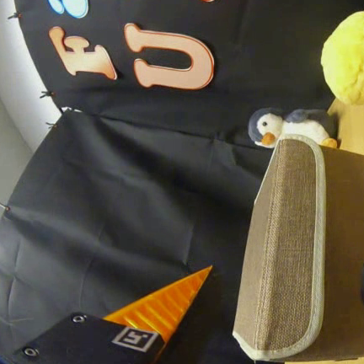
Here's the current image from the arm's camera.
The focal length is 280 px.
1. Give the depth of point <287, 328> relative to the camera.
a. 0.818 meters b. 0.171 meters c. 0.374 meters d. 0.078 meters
b. 0.171 meters
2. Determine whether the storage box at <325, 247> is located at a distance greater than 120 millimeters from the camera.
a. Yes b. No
a. Yes
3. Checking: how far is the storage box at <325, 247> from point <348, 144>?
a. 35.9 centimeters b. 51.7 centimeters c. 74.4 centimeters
a. 35.9 centimeters
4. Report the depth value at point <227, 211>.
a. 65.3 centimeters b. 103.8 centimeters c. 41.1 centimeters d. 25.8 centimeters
b. 103.8 centimeters
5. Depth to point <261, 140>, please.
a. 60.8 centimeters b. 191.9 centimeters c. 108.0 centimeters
a. 60.8 centimeters
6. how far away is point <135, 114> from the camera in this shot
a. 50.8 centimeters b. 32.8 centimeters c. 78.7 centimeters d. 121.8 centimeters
d. 121.8 centimeters
